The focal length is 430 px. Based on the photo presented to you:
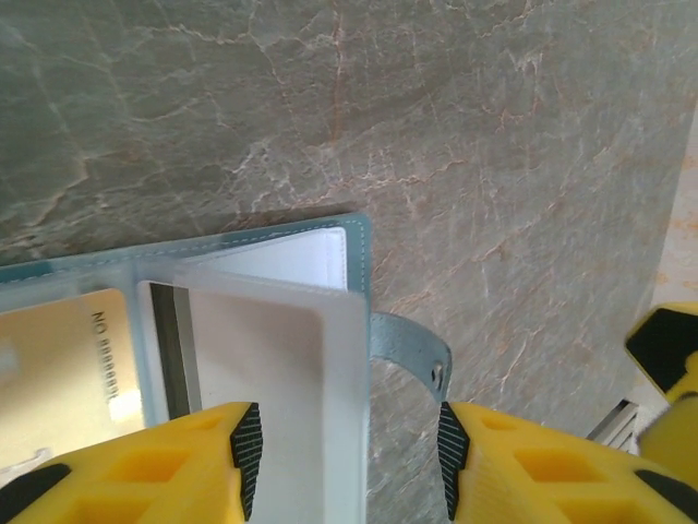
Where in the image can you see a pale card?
(274, 361)

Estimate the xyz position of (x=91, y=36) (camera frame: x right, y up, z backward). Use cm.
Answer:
(-5.8, 5.2, -9.8)

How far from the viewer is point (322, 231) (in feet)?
0.483

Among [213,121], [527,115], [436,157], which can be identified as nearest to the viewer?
[213,121]

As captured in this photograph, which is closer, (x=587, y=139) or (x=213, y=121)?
(x=213, y=121)

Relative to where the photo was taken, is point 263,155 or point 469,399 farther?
point 469,399

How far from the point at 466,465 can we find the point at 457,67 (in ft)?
0.535

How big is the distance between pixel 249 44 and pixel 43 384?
10.3 cm

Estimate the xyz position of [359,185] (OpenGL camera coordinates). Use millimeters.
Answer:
(6, 29, -161)

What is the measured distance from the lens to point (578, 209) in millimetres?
300

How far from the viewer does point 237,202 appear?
131 mm

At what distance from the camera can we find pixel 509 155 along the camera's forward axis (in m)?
0.225

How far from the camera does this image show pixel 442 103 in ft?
0.596

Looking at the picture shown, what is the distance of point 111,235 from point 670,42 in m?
0.438

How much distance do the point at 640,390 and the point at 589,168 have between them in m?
0.396

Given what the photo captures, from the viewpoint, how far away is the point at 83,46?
0.097 meters

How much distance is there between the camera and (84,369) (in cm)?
10.2

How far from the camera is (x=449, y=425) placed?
0.279 feet
